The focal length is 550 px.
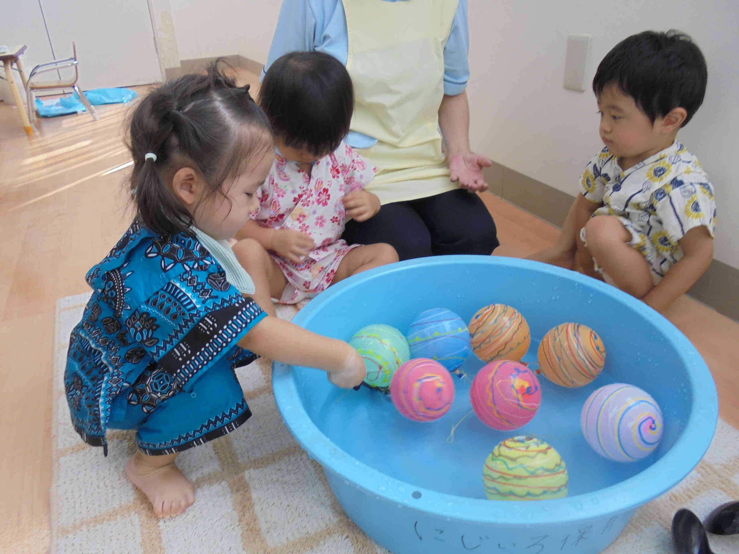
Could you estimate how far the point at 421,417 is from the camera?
2.76 feet

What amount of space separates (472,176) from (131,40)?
3.68 meters

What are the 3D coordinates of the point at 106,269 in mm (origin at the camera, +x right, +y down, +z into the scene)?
(-351, -10, 737)

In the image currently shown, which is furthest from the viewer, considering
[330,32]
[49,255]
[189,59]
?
[189,59]

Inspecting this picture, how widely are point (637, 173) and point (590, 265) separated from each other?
10.0 inches

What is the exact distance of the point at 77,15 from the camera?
151 inches

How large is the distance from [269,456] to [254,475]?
0.14ft

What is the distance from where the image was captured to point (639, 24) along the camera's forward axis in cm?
118

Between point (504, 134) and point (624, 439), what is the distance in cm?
117

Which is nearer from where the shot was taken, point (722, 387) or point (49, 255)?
point (722, 387)

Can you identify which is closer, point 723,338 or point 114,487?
point 114,487

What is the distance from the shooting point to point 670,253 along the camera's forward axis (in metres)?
1.09

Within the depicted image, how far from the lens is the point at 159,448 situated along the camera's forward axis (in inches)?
31.3

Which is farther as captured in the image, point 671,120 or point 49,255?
point 49,255

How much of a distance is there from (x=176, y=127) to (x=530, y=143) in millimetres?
1173

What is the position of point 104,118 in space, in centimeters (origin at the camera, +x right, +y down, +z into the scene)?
(-155, -93, 322)

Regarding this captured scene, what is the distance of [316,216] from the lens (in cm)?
117

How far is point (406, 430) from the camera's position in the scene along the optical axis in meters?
0.89

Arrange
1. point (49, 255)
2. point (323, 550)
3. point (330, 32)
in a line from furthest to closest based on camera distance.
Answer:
point (49, 255) → point (330, 32) → point (323, 550)

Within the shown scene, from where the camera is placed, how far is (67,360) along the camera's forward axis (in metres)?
0.86

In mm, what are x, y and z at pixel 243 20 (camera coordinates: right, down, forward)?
(-886, -1802, 3875)

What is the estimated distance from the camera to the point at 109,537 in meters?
0.77

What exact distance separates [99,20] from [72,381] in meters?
3.94
